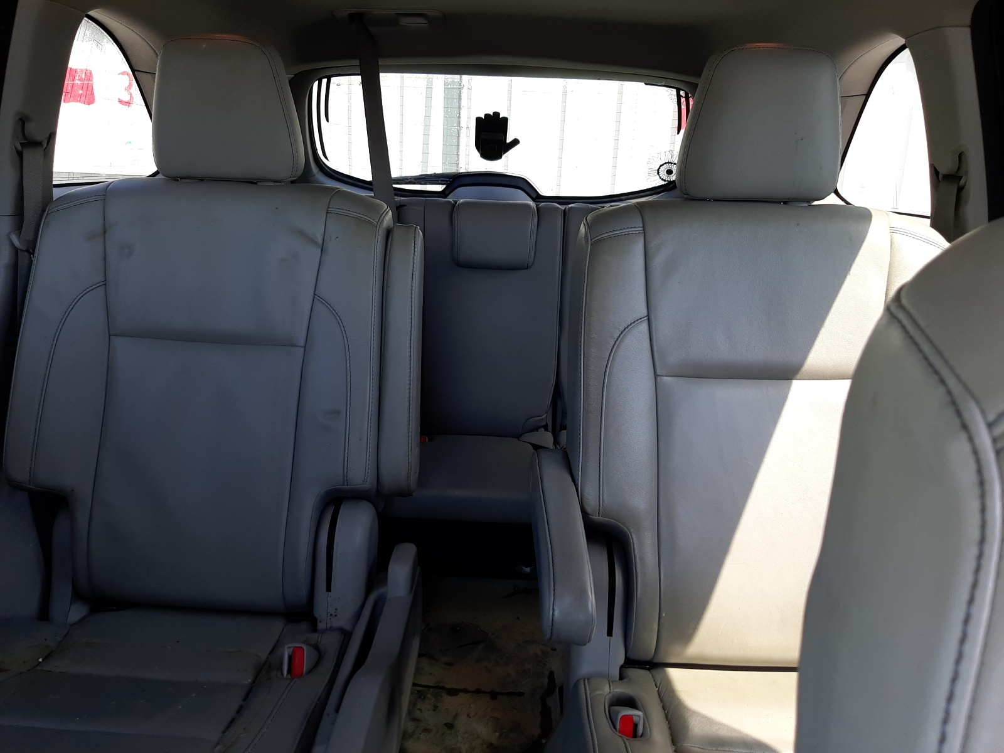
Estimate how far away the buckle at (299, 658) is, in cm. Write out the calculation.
Edges: (297, 642), (297, 678)
Physical size ~ 4.5 cm
Size in the image = 678 - 642 = 36 px
Focal length ~ 750 px
Distance from the camera = focal length * physical size / size in the image = 750 * 4.5 / 36 = 93.8 cm
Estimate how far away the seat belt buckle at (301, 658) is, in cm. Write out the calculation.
Edges: (298, 642), (298, 678)
Physical size ~ 4.5 cm
Size in the image = 678 - 642 = 36 px
Distance from the camera = focal length * physical size / size in the image = 750 * 4.5 / 36 = 93.8 cm
